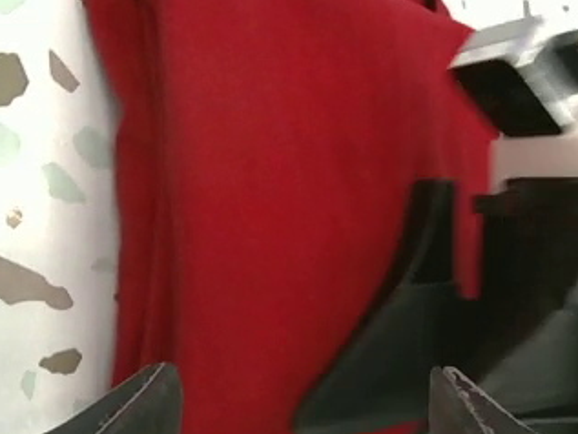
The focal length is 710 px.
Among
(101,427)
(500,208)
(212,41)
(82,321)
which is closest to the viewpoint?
(101,427)

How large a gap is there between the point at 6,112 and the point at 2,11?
30 millimetres

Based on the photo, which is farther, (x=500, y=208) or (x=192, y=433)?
(x=500, y=208)

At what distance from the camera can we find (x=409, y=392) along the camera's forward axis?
0.285 metres

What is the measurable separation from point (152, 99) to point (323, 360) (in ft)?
0.384

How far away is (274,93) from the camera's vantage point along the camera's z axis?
0.272 metres

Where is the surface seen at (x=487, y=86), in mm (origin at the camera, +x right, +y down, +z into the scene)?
(77, -50, 274)

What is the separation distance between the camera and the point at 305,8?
0.283 meters

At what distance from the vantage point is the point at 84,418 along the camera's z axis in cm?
11.1

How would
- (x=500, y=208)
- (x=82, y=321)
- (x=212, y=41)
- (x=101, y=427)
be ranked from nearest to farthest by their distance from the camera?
(x=101, y=427)
(x=82, y=321)
(x=212, y=41)
(x=500, y=208)

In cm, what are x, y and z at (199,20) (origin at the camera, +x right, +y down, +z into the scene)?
(-3.0, -6.7, 25.2)

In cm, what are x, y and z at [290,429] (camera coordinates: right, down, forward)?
(0.1, 8.0, 26.3)

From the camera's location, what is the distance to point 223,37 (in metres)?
0.259

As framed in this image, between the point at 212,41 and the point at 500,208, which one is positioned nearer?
the point at 212,41

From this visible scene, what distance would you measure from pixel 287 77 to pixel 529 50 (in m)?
0.090

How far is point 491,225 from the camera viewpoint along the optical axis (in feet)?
0.961

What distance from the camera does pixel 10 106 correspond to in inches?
8.54

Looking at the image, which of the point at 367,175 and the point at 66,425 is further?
the point at 367,175

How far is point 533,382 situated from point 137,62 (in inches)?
6.48

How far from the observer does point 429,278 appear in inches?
11.36

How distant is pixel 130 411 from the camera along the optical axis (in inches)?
4.46

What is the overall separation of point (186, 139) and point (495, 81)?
0.119 m

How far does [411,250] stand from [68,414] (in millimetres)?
146
